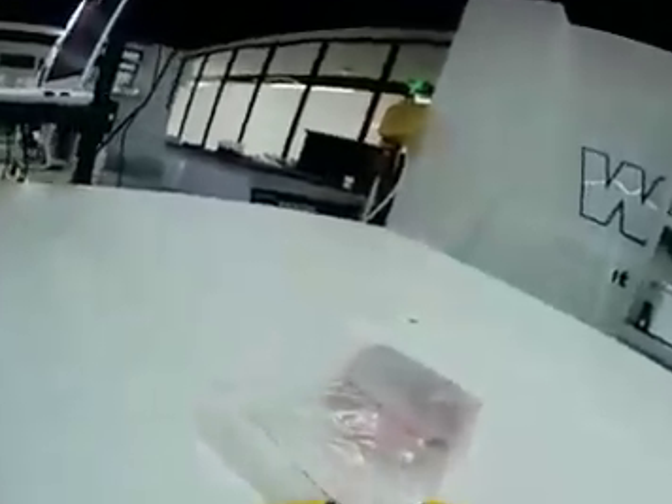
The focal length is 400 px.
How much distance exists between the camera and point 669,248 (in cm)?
178.0

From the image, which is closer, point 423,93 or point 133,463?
point 133,463

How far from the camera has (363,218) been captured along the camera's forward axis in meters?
2.73

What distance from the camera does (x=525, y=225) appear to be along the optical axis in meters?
2.35

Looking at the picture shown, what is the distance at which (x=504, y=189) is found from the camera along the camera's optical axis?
95.87 inches

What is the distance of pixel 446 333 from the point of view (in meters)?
0.35

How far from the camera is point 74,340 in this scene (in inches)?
6.53

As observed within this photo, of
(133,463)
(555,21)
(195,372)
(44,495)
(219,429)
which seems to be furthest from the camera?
(555,21)

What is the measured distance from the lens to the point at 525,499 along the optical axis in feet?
0.47

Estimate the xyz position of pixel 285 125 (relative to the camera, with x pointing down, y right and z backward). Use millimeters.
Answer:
(-1498, -592, -4500)

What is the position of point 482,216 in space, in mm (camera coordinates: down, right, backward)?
(-260, 961, -2521)

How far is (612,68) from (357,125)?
2.47 m

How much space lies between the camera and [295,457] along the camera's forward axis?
141mm

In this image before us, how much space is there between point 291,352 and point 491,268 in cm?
247.5

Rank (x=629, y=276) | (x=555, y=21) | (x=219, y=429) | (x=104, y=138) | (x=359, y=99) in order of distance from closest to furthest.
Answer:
1. (x=219, y=429)
2. (x=104, y=138)
3. (x=629, y=276)
4. (x=555, y=21)
5. (x=359, y=99)

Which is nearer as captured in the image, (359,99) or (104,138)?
(104,138)

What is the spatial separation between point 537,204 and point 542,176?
19.4 cm

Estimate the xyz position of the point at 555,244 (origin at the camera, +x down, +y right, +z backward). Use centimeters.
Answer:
(-9.2, 136.8, -223.5)

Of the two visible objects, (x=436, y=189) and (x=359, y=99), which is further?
(x=359, y=99)

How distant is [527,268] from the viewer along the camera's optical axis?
233.6cm

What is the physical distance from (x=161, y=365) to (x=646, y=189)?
8.686 feet

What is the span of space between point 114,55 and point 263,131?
14.431 ft

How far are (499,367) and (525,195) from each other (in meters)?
2.37
